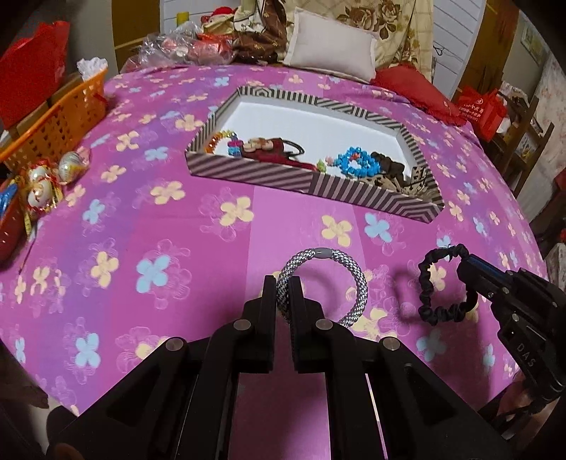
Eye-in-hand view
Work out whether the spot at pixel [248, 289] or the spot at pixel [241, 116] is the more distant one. The more distant is the spot at pixel [241, 116].
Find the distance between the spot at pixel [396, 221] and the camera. I'd say 24.7 cm.
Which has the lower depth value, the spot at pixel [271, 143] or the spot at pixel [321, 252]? Closer: the spot at pixel [321, 252]
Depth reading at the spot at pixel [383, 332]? I'd estimate 17.0 cm.
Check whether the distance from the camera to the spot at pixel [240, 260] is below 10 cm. no
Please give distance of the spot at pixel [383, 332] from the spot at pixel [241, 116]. It comes to 37.4 cm.
